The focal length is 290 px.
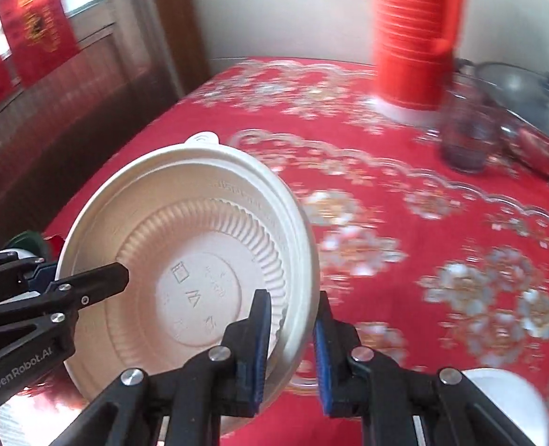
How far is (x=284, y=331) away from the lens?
9.8 centimetres

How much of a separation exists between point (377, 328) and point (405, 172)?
19.1cm

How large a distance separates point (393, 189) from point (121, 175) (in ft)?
0.874

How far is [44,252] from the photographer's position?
0.727 ft

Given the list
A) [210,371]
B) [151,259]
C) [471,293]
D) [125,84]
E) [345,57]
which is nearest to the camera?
[210,371]

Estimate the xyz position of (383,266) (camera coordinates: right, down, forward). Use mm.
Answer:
(98, 40, 246)

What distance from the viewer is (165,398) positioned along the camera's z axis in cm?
6.4

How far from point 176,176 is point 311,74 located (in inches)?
18.43

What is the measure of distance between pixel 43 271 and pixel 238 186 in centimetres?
12.9

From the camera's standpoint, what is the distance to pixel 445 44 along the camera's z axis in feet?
0.819

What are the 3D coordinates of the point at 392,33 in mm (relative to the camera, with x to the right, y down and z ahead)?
(147, -243, 289)

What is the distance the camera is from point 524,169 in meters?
0.279

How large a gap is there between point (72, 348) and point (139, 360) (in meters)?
0.060

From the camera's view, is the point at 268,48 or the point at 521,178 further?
the point at 268,48

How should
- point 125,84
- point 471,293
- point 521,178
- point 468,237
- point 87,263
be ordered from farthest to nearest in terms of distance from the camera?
point 125,84
point 521,178
point 468,237
point 471,293
point 87,263

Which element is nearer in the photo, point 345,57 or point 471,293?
point 471,293

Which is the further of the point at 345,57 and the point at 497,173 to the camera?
the point at 345,57

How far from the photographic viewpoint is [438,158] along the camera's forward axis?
31.9 centimetres

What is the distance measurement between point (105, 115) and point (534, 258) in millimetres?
850

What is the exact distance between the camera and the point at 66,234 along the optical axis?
355 mm

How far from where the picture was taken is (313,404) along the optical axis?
185 millimetres

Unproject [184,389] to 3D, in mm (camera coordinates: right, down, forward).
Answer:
(-23, 42, 63)

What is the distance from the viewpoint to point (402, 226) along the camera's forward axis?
0.268 metres
